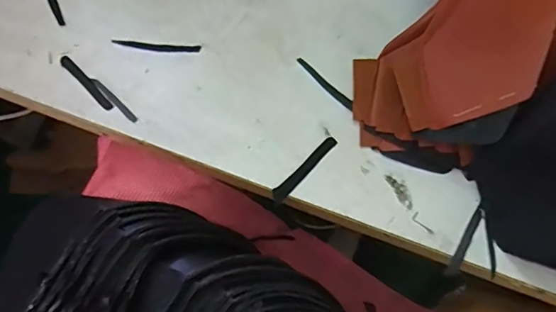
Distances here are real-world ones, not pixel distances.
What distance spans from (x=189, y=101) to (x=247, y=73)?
5.1 centimetres

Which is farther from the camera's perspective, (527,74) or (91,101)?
(91,101)

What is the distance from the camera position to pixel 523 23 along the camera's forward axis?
0.304 meters

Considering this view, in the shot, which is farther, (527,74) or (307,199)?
(307,199)

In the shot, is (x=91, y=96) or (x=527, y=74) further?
(x=91, y=96)

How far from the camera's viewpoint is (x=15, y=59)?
0.395 m

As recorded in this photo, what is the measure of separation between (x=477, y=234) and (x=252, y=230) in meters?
0.208

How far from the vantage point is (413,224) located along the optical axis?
13.45 inches

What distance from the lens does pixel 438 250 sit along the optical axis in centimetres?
33.6

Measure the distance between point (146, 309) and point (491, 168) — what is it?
25.9cm

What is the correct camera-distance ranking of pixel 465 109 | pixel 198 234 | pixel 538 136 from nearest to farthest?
1. pixel 538 136
2. pixel 465 109
3. pixel 198 234

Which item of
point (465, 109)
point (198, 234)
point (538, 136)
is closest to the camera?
point (538, 136)

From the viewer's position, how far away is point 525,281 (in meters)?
0.330

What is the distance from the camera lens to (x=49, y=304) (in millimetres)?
325

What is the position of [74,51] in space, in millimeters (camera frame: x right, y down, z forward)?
(-167, -86, 394)

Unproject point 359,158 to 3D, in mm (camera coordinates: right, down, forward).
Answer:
(61, 2, 357)

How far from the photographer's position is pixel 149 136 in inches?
14.61

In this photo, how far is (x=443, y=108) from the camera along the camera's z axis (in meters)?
0.330

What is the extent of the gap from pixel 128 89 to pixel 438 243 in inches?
10.38

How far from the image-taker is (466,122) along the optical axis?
1.061 ft

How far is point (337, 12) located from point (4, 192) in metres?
1.104

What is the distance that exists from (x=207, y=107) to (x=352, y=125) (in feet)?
0.372

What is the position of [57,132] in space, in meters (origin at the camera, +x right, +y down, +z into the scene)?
(-0.535, -0.056, 1.165)
